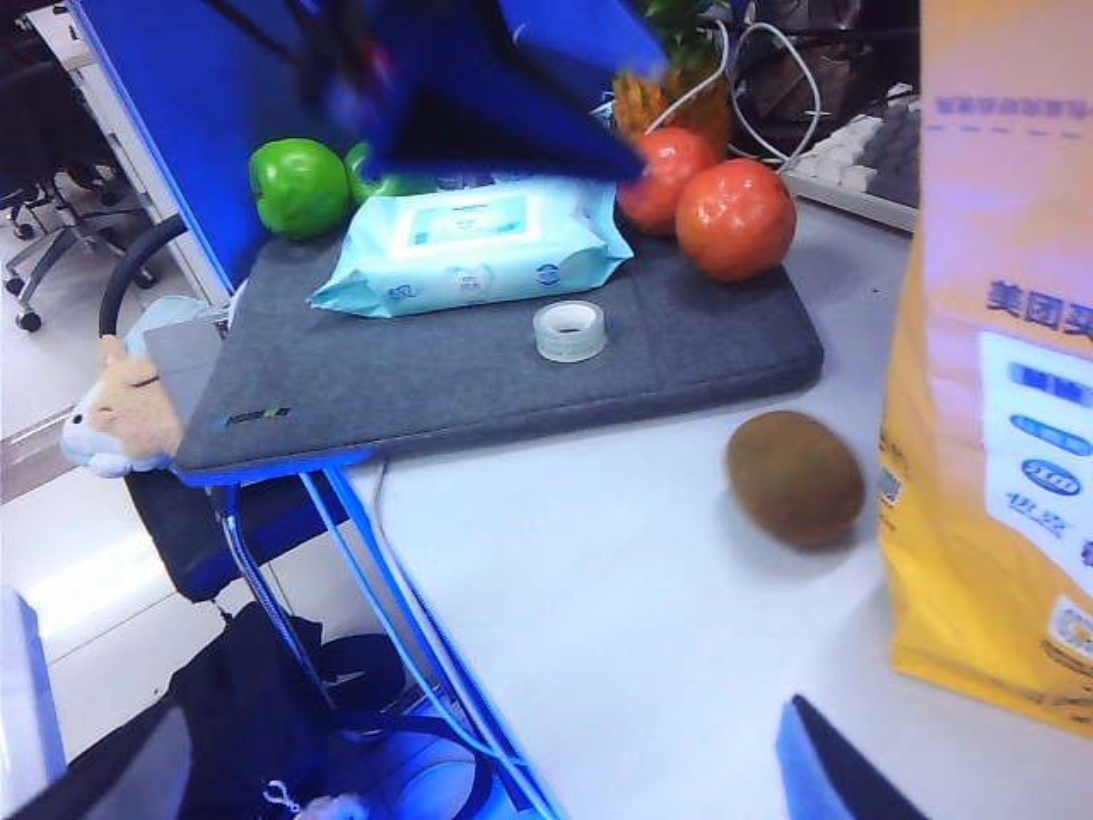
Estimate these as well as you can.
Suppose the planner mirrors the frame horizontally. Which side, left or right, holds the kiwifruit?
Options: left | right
left
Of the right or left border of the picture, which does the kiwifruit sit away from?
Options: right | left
left
